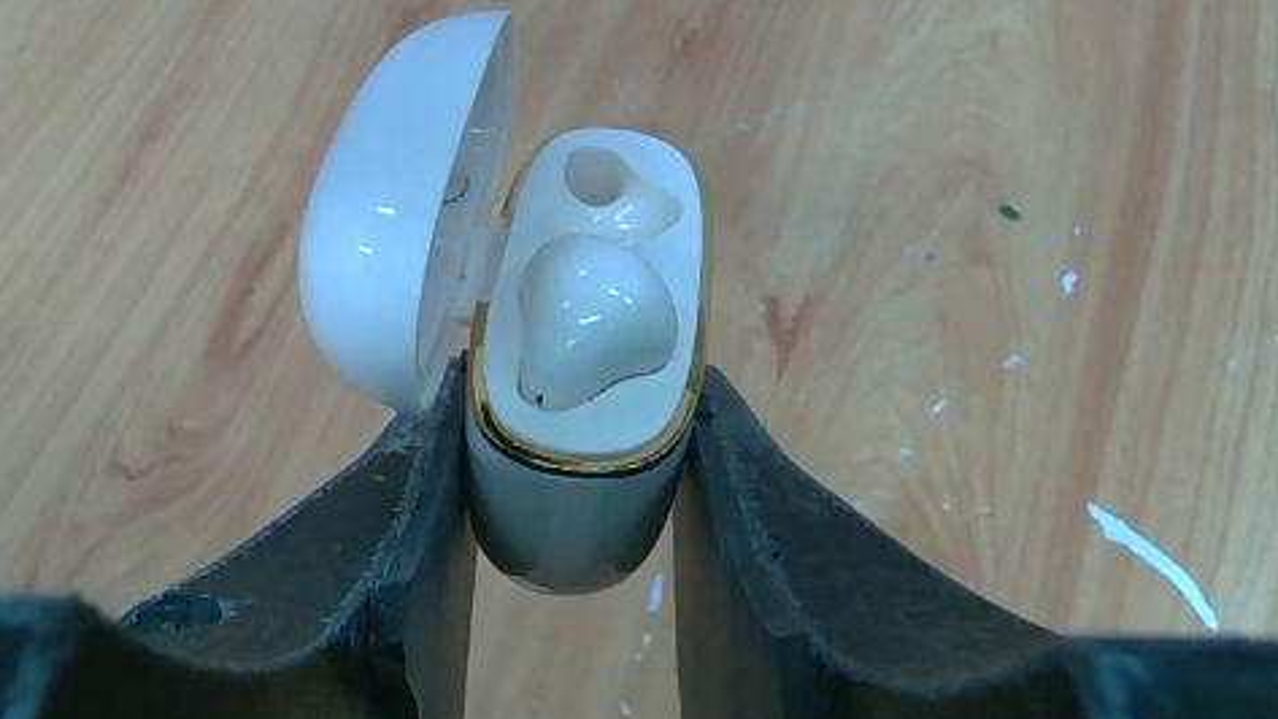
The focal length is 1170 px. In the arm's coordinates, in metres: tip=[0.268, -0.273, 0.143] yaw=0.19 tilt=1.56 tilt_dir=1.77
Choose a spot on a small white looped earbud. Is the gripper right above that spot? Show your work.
Small white looped earbud: at (595, 295)
Going straight down, the gripper lands at: (585, 382)
Gap right in the picture: about 0.013 m
Gap up in the picture: about -0.017 m (measured parallel to the ground, though from here the point appears above the landing spot)
Picture right, in the arm's axes = (cos(yaw), sin(yaw)) = (cos(0.19), sin(0.19)) = (0.982, 0.189)
Picture up, in the arm's axes = (-sin(yaw), cos(yaw)) = (-0.189, 0.982)
Move = gap right * picture right + gap up * picture up = 0.013 * (0.982, 0.189) + (-0.017) * (-0.189, 0.982) = (0.016, -0.014) m
Goal = tip + move = (0.268, -0.273) + (0.016, -0.014) = (0.284, -0.287) m
Distance to move = sqrt(0.016^2 + (-0.014)^2) = 0.021 m
Lined up (within 0.02 m)? 0.021 >= 0.02, so no
